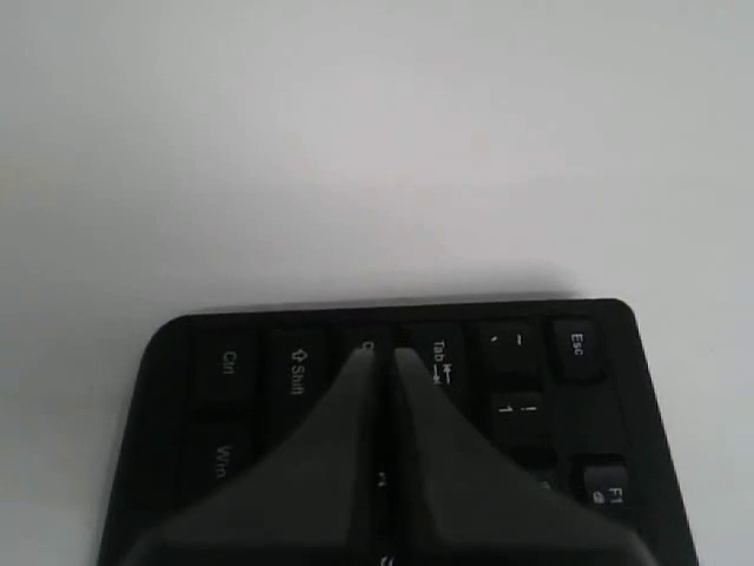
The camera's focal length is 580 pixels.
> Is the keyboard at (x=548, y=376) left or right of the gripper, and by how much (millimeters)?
45 mm right
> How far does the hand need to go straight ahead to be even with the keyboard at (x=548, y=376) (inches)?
1.4 in
